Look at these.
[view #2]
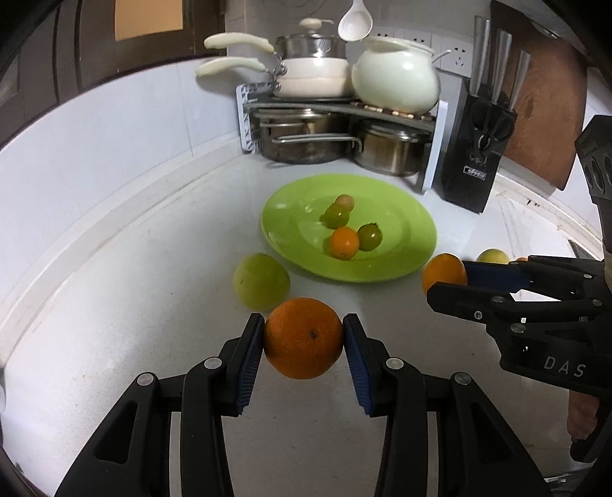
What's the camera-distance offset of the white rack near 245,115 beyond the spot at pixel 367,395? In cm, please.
35.2 cm
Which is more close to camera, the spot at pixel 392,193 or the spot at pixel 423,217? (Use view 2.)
the spot at pixel 423,217
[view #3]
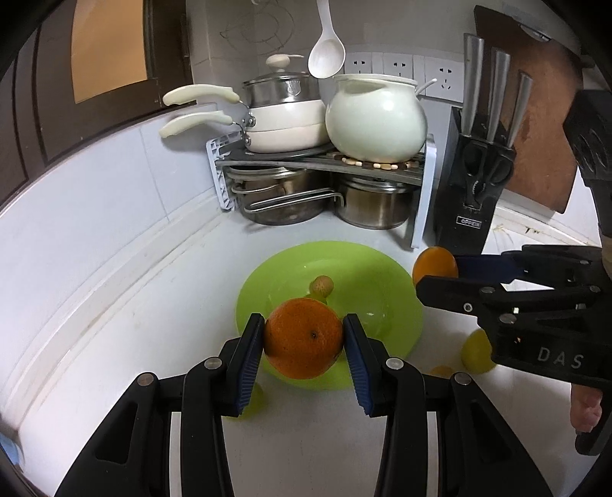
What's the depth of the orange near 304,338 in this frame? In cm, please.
9.9 cm
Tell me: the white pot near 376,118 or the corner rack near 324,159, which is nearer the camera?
the white pot
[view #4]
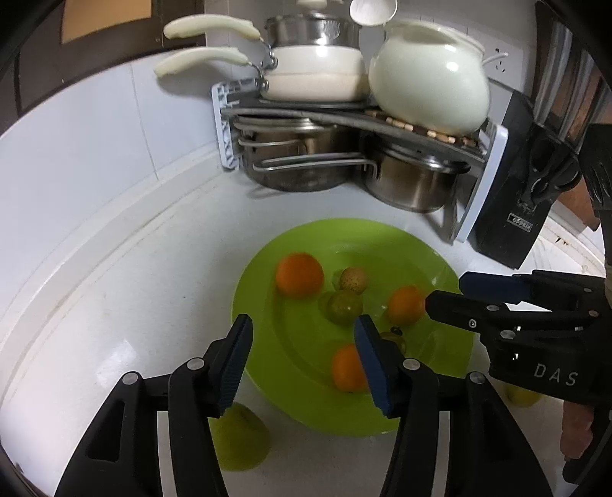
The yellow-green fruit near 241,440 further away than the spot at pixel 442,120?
no
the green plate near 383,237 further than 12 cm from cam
yes
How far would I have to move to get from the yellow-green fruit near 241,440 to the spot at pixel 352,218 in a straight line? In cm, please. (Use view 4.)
23.9 cm
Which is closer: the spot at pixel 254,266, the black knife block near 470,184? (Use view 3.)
the black knife block near 470,184
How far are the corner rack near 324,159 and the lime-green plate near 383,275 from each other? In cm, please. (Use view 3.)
19.2 cm
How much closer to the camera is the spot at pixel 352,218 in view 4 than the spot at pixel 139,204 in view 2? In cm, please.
5.9 cm
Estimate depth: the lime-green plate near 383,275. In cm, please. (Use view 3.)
29.7 cm
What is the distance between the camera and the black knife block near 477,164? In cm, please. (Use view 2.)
28.4 cm
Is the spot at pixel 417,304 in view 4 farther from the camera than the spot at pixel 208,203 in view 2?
no
